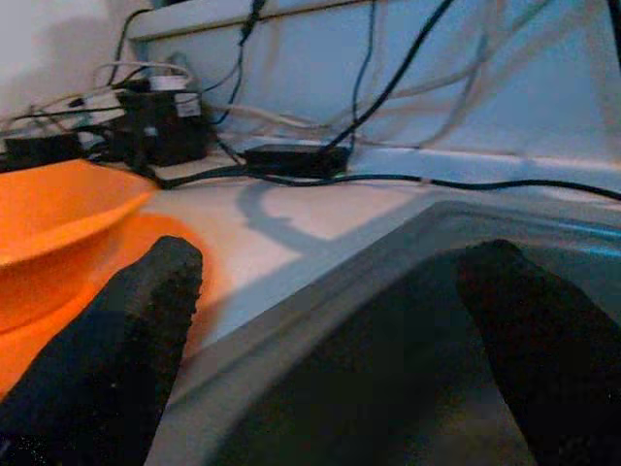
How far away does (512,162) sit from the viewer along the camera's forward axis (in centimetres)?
37.6

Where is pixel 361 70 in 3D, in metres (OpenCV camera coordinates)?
(0.054, -0.169, 0.422)

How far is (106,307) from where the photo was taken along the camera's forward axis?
0.067m

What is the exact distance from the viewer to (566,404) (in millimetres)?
66

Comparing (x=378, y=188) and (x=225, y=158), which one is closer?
(x=378, y=188)

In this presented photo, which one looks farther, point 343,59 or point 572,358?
point 343,59

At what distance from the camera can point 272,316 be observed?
8.06 inches

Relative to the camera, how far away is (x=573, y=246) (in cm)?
28.2

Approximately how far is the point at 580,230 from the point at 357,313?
0.200 metres

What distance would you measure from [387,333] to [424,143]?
26.0 centimetres

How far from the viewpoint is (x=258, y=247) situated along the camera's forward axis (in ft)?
0.958

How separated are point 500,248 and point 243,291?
167 mm

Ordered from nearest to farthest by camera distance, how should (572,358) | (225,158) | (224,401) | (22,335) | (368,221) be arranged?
(572,358)
(224,401)
(22,335)
(368,221)
(225,158)

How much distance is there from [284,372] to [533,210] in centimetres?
27.5

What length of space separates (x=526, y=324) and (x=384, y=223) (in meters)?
0.254

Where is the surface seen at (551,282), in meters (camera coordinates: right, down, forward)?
(0.047, 0.011, 0.076)

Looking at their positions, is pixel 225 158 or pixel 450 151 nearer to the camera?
pixel 450 151

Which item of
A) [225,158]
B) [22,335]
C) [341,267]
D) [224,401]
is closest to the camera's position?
[224,401]

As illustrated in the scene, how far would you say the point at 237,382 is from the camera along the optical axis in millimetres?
161

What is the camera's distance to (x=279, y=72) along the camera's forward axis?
507mm

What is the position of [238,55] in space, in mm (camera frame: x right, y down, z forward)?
(-103, -239, 546)

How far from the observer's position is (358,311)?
0.219m
